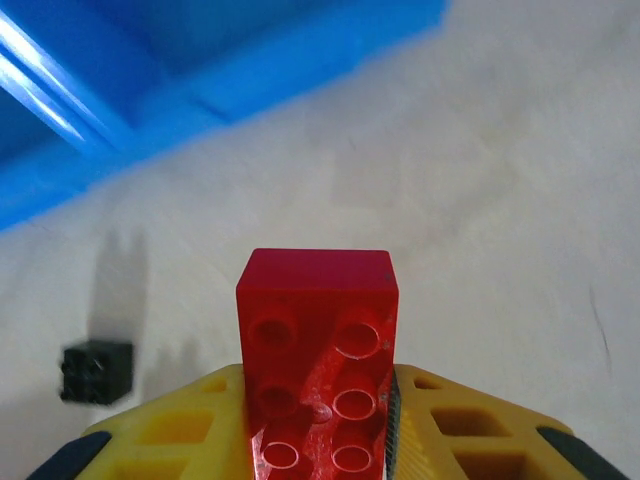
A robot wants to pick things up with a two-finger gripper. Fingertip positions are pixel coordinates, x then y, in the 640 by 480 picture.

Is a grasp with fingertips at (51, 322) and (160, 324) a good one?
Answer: No

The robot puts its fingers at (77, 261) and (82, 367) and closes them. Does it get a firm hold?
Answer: No

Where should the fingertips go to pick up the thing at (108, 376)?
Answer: [[55, 381], [156, 357]]

